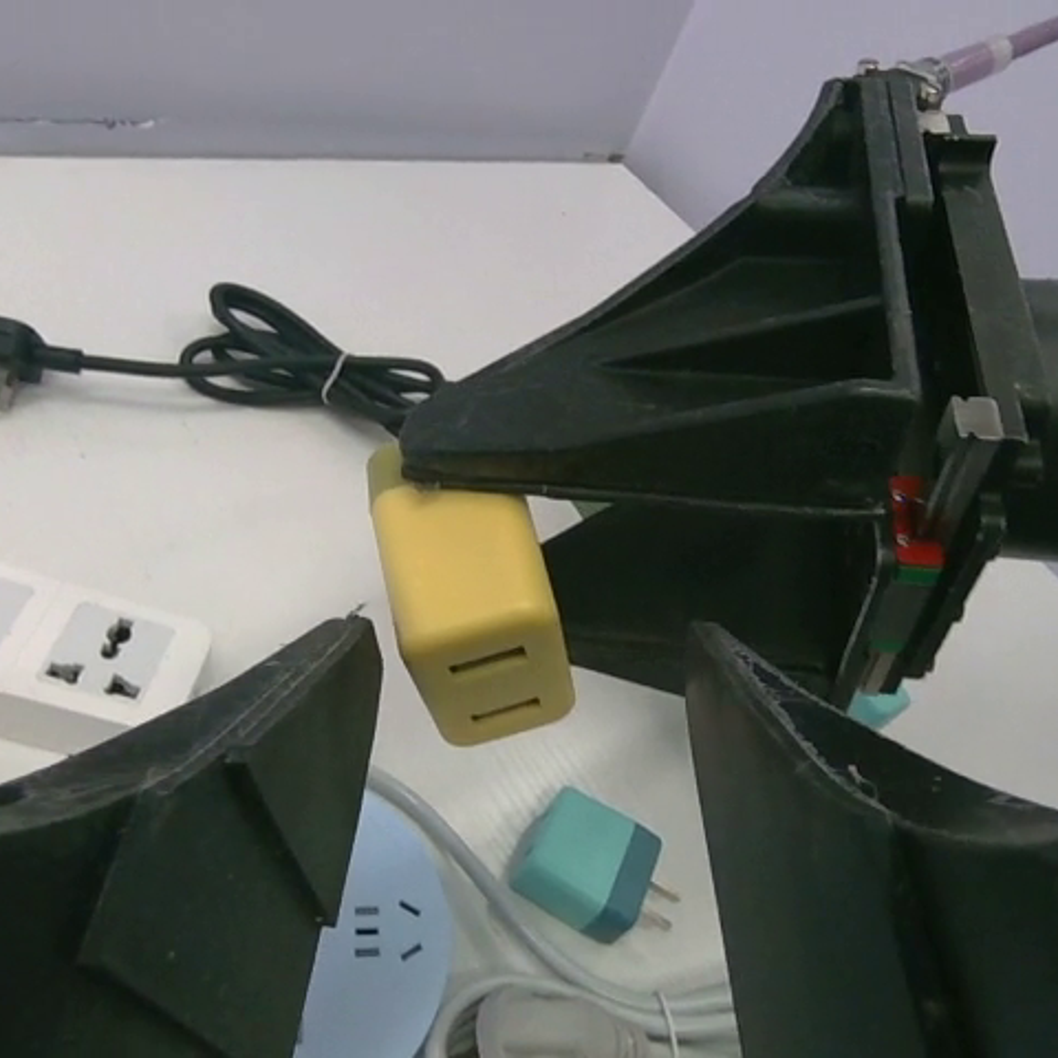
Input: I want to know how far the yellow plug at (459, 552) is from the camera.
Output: 13.5 cm
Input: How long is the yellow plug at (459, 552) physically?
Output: 4.4 cm
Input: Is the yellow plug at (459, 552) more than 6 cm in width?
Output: no
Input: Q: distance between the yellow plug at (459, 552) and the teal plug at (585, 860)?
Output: 21.8 cm
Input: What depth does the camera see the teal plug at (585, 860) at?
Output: 31.7 cm
